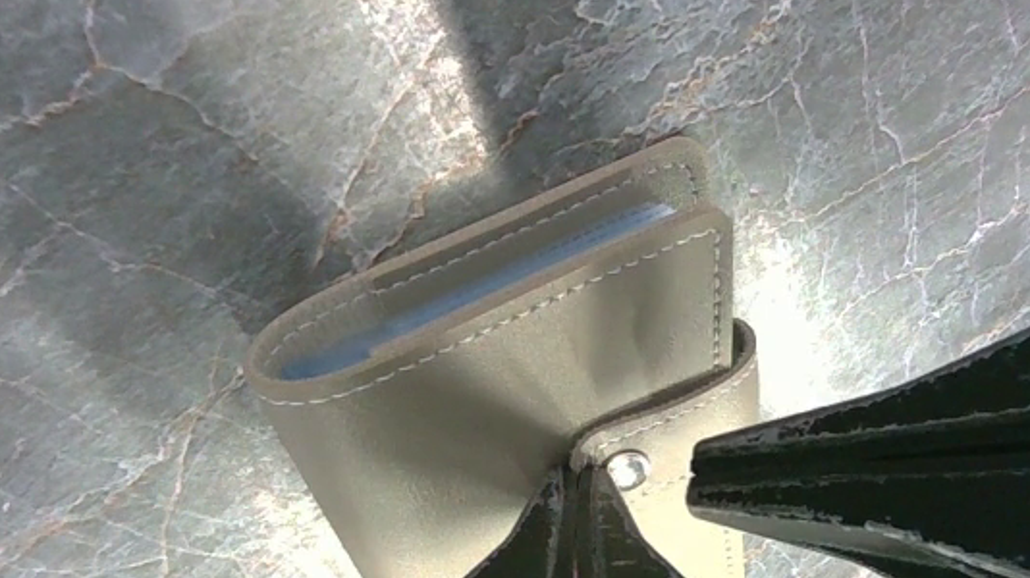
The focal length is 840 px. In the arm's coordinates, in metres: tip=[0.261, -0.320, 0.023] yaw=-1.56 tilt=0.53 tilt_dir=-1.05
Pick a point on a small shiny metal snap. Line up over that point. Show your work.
Small shiny metal snap: pixel (627, 463)
Going straight down, the gripper lands at: (537, 434)
Error right in the image ≈ 0.009 m
Error up in the image ≈ 0.003 m
Image right, in the arm's axes = (cos(yaw), sin(yaw)) = (cos(-1.56), sin(-1.56)) = (0.011, -1.000)
Image up, in the arm's axes = (-sin(yaw), cos(yaw)) = (1.000, 0.011)
Move = error right × image right + error up × image up = 0.009 × (0.011, -1.000) + 0.003 × (1.000, 0.011) = (0.003, -0.009) m
Target = tip + move = (0.261, -0.320) + (0.003, -0.009) = (0.264, -0.329) m
Distance to move = √(0.003² + (-0.009)²) = 0.009 m
Already lined up (within 0.02 m)? 0.009 < 0.02, so yes
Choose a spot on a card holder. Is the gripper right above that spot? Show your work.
Card holder: pixel (515, 341)
Going straight down, the gripper lands at: (537, 434)
Error right in the image ≈ -0.010 m
Error up in the image ≈ 0.033 m
Image right, in the arm's axes = (cos(yaw), sin(yaw)) = (cos(-1.56), sin(-1.56)) = (0.011, -1.000)
Image up, in the arm's axes = (-sin(yaw), cos(yaw)) = (1.000, 0.011)
Move = error right × image right + error up × image up = -0.010 × (0.011, -1.000) + 0.033 × (1.000, 0.011) = (0.033, 0.010) m
Target = tip + move = (0.261, -0.320) + (0.033, 0.010) = (0.294, -0.310) m
Distance to move = √(0.033² + 0.010²) = 0.034 m
Lined up (within 0.02 m)? 0.034 ≥ 0.02, so no
